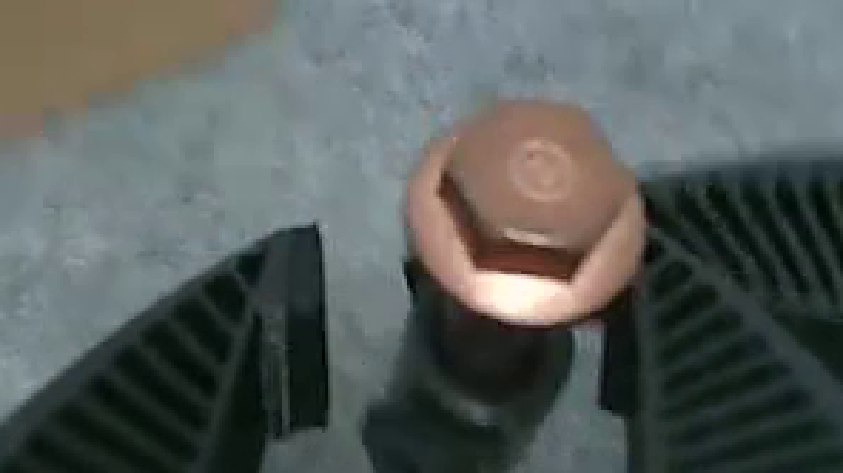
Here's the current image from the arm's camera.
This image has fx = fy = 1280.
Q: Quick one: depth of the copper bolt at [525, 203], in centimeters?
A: Approx. 11.2 centimeters.
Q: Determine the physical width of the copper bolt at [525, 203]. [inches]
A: Approx. 0.8 inches.
